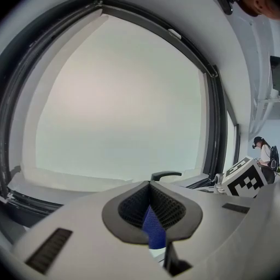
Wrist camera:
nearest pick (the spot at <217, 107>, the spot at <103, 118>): The spot at <103, 118>
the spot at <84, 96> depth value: 17.6 centimeters
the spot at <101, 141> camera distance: 19.7 centimeters
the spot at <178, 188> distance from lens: 7.6 centimeters
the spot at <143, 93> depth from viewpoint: 24.2 centimeters
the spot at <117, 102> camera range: 21.1 centimeters
